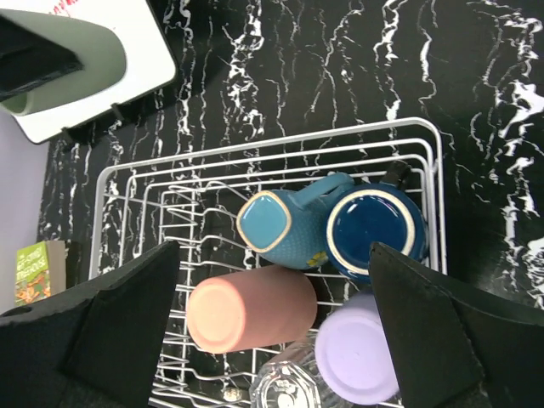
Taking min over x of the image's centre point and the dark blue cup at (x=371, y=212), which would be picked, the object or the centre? the centre
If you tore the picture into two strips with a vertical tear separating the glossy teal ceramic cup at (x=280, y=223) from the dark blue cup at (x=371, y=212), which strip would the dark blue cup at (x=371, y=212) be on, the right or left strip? right
